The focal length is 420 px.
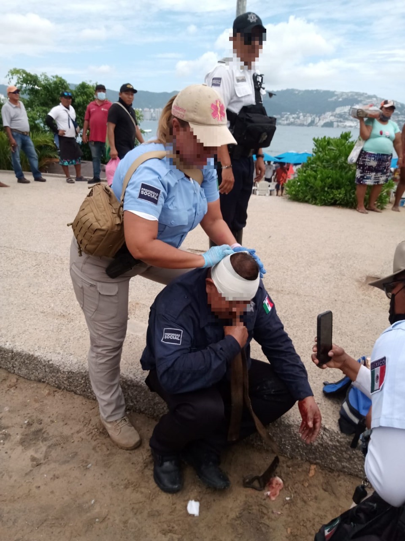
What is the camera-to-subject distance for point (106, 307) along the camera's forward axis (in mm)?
2121

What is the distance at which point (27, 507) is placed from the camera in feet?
6.47

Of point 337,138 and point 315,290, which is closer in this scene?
point 315,290

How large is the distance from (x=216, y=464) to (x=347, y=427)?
72cm

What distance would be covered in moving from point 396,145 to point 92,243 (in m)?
6.40

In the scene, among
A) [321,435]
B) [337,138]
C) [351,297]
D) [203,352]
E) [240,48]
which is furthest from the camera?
[337,138]

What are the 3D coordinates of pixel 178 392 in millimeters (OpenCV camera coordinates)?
(-108, 552, 1897)

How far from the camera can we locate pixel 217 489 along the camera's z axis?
210cm

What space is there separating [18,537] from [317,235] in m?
4.93

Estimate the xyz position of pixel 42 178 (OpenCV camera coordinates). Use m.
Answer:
(-3.44, -1.98, 8.98)

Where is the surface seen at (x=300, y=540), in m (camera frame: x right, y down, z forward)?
(0.44, 1.22, 1.89)

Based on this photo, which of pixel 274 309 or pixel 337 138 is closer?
pixel 274 309

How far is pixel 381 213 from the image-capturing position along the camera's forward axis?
7250 mm

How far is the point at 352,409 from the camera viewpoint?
218cm

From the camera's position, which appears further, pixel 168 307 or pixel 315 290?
pixel 315 290

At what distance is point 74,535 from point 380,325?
106 inches

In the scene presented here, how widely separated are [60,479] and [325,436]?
1.39 metres

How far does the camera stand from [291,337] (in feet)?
10.3

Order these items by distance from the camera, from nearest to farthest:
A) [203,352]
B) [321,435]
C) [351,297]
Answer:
1. [203,352]
2. [321,435]
3. [351,297]

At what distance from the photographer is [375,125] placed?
21.4ft

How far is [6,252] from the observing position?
4.57 metres

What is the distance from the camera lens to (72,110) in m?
8.61

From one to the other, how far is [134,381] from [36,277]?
193 cm
